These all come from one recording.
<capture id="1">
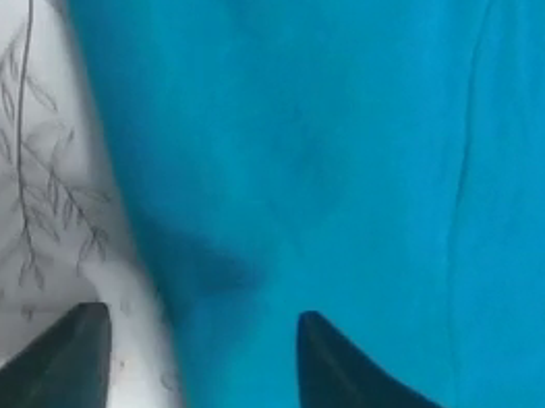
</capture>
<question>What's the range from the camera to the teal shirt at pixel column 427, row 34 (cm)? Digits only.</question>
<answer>15.7</answer>
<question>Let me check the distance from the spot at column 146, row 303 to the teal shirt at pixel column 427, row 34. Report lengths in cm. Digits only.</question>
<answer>7.4</answer>
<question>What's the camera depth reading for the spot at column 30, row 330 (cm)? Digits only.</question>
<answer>14.3</answer>
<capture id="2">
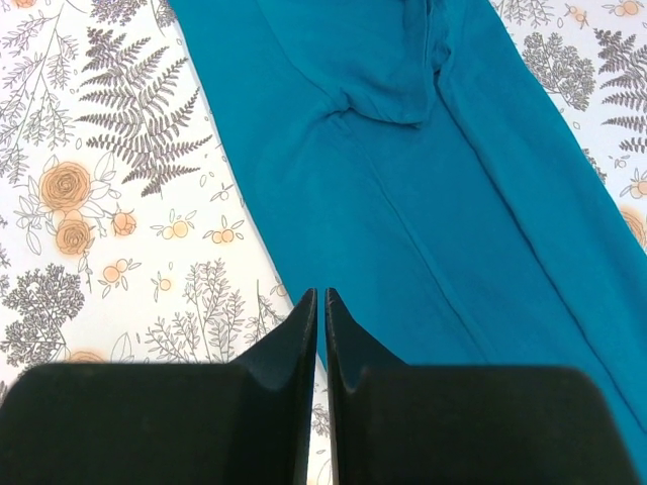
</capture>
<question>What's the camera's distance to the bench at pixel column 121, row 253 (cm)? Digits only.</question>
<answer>29.7</answer>
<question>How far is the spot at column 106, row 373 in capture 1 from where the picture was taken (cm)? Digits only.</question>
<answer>12.7</answer>
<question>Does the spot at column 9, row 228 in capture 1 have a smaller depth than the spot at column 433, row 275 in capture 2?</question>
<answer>yes</answer>
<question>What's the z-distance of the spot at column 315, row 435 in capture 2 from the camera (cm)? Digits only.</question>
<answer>27.5</answer>
